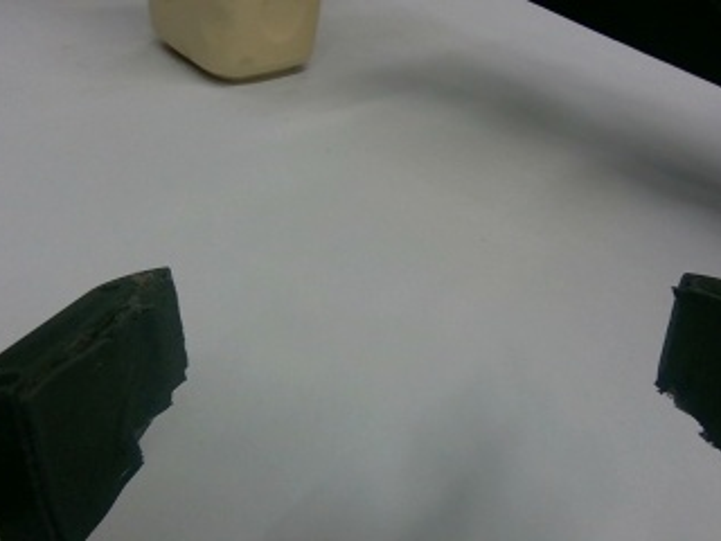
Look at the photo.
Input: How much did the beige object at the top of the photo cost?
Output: Can't tell from the photo.
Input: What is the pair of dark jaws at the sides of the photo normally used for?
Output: They are normally used for gripping and holding objects.
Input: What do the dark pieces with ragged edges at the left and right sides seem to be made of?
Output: They seem to be made of a dark rubber or plastic-like material.
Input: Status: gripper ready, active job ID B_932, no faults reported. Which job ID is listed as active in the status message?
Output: The active job ID is B_932.
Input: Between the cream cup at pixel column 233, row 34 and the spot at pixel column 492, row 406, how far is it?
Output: 231 mm
